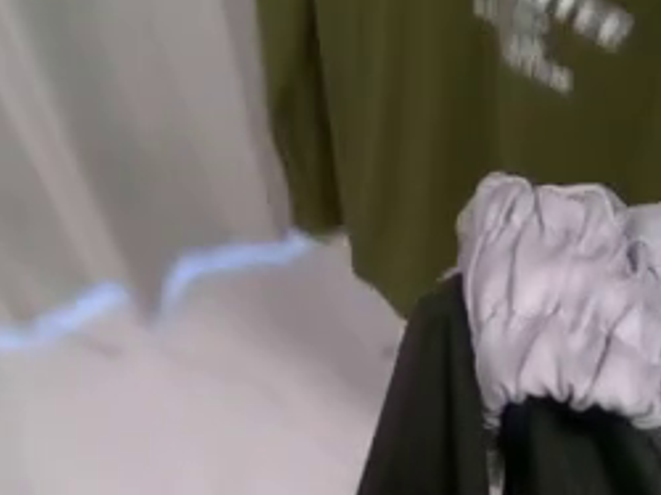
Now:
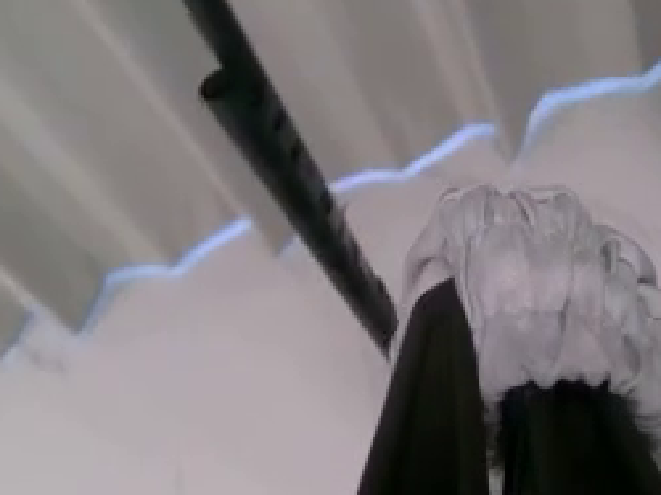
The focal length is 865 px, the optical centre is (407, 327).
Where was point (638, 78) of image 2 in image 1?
[274, 248]
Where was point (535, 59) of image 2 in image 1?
[169, 227]
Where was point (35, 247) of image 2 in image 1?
out of view
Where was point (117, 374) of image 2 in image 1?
out of view
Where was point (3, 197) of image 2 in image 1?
out of view
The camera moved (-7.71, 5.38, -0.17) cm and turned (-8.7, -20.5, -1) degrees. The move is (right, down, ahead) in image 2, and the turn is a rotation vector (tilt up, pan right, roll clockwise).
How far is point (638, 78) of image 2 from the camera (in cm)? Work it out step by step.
Match in image 1: (274, 248)
Lens distortion: small
Corrected for the turn = (274, 248) rotated by (8.7, 20.5, 1) degrees = (591, 110)
Disparity in x = 591 - 638 = -47 px
Pixels from centre = 591 - 407 = 184 px
Depth = (focal length * move right - pixels from centre * move ahead) / disparity = (865 * (-7.71) - 184 * (-0.17)) / (-47) = (-6669.15 - (-31.28)) / (-47) = -6637.87 / (-47) = 141.2 cm
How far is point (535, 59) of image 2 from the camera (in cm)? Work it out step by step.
Match in image 1: (169, 227)
Lens distortion: small
Corrected for the turn = (169, 227) rotated by (8.7, 20.5, 1) degrees = (486, 93)
Disparity in x = 486 - 535 = -49 px
Pixels from centre = 486 - 407 = 79 px
Depth = (focal length * move right - pixels from centre * move ahead) / disparity = (865 * (-7.71) - 79 * (-0.17)) / (-49) = (-6669.15 - (-13.43)) / (-49) = -6655.72 / (-49) = 135.8 cm
